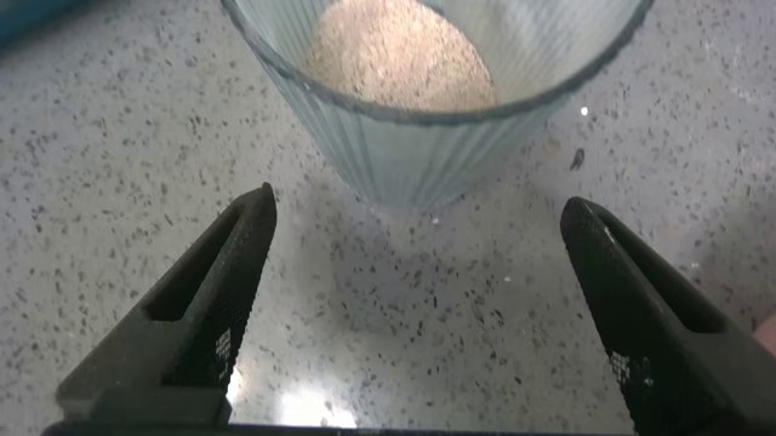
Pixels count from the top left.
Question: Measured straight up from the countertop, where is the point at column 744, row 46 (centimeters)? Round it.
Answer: About 0 cm

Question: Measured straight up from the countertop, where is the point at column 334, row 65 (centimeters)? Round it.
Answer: About 4 cm

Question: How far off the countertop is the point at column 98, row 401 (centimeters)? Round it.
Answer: About 10 cm

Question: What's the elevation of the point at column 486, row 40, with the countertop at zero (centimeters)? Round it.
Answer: About 4 cm

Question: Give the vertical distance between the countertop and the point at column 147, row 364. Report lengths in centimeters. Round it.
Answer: About 10 cm

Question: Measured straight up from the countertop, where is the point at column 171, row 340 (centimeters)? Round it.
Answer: About 10 cm

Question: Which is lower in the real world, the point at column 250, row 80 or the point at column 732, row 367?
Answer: The point at column 250, row 80

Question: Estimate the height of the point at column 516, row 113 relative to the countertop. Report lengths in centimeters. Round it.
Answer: About 11 cm

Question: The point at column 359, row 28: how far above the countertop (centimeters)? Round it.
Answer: About 4 cm

